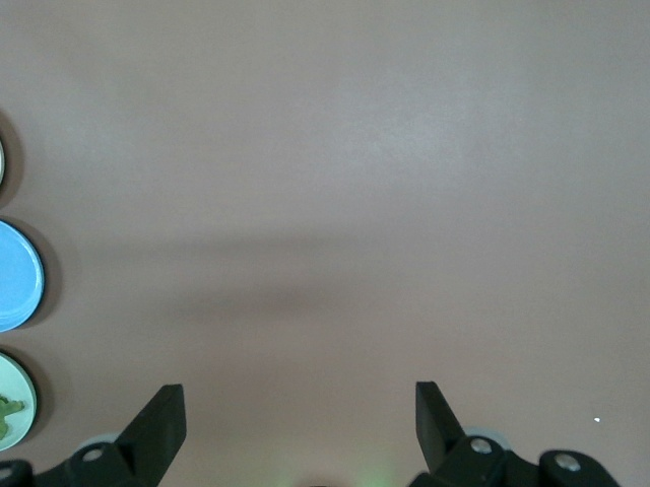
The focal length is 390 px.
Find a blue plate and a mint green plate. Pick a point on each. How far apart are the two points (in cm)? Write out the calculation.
Blue plate: pixel (21, 268), depth ≈ 64.7 cm
Mint green plate: pixel (16, 388), depth ≈ 68.3 cm
Gap in the image plane ≈ 21.6 cm
Depth gap = 68.3 - 64.7 = 3.6 cm
Total distance = √(gap in the image plane² + depth gap²) = √(21.6² + 3.6²) = 21.9 cm
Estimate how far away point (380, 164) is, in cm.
60.2
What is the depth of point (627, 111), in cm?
57.3
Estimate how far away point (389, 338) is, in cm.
64.8
